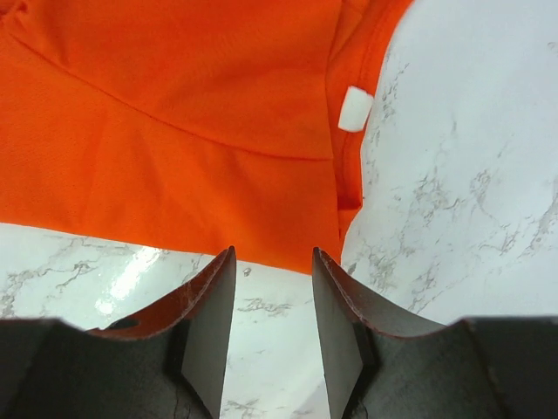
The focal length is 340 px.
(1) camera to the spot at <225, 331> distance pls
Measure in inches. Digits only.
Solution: 4.8
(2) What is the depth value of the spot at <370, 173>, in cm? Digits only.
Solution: 24.1
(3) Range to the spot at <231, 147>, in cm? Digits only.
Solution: 21.2
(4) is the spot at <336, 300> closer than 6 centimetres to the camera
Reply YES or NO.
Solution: NO
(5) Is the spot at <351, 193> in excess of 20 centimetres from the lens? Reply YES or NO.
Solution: YES
